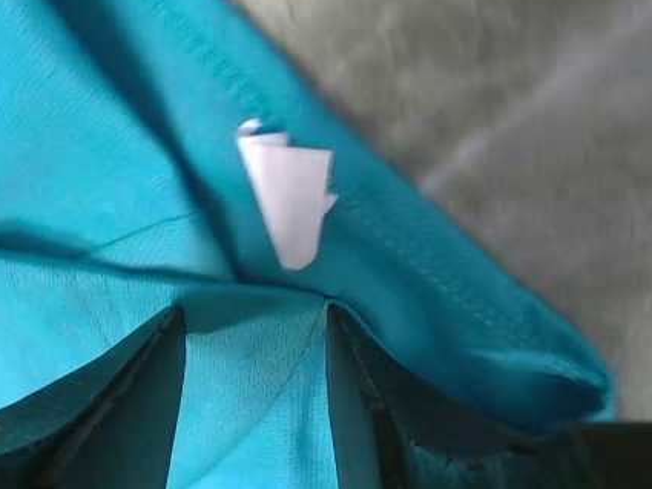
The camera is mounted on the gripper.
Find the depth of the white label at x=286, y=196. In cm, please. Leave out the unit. 12.9
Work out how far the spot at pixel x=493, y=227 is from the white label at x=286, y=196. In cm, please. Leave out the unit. 4.4
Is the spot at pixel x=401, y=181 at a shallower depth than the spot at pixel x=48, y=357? yes
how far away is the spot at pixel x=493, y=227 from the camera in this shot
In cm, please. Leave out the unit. 13.0
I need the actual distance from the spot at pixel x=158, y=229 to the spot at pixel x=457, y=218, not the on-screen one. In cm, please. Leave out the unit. 6.7
